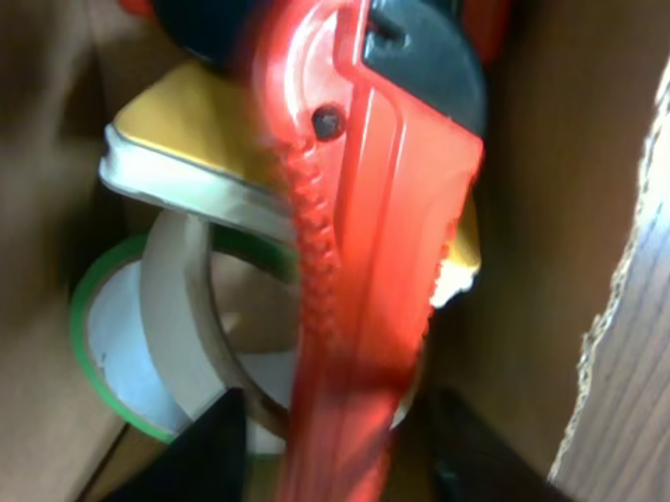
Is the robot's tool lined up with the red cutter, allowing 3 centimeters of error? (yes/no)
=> No
